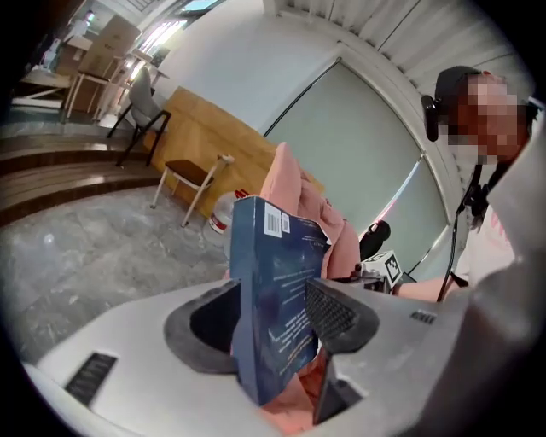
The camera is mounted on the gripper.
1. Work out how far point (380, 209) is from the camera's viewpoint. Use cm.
Approximately 142.0 cm
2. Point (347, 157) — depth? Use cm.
Approximately 128.0 cm
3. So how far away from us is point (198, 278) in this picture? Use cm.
Approximately 73.0 cm
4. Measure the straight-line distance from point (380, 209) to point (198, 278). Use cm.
Approximately 206.5 cm
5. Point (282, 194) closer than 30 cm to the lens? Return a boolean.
True
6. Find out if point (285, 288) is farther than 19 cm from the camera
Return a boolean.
False
